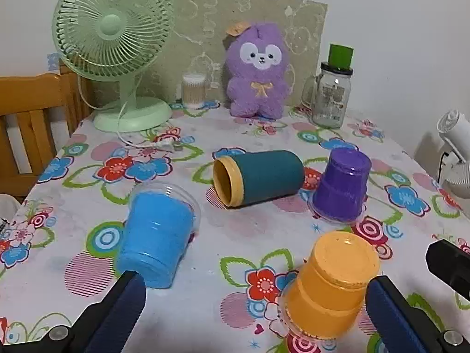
### Moving rightward in the image from the green fan, is the gripper heading away from or toward the purple cup @ (339,195)?
toward

### In 'the green fan is ___ the camera than the orange cup @ (324,300)', which phrase, closer to or farther from, would make the sentence right?
farther from

### If the green fan and the purple cup @ (339,195) exchange spots in this image, where does the green fan sit relative to the purple cup @ (339,195), right or left?
right

### To wedge a folded napkin into the gap between the blue cup @ (164,214) and the orange cup @ (324,300), which side of the orange cup @ (324,300) should it go against, from the camera's view: right or left?
left

### If the robot kept only the right half of the image, would the orange cup @ (324,300) still be visible?
yes

### Viewed upside down, would the green fan look lower in the photo than the blue cup @ (164,214)?
yes

